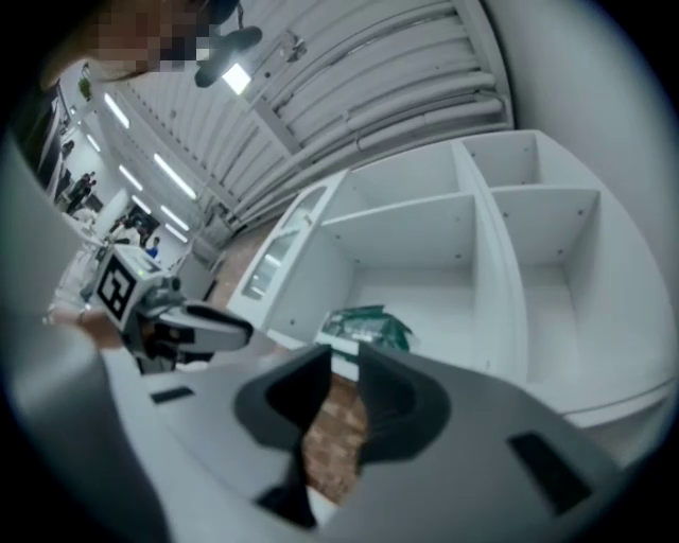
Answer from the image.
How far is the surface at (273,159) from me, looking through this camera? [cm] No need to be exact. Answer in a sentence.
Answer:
Measured from the camera, the surface at (273,159) is 170 centimetres away.
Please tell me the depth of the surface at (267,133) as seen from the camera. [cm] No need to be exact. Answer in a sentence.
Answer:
The z-distance from the camera to the surface at (267,133) is 122 centimetres.
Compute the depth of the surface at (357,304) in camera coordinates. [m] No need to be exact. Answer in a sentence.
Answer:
Measured from the camera, the surface at (357,304) is 0.53 metres away.
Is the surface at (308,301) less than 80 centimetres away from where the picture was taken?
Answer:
Yes.
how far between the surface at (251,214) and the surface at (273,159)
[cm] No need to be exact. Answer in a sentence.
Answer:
The surface at (273,159) lies at a distance from the surface at (251,214) of about 89 centimetres.
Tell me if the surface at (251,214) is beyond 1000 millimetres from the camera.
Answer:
Yes.
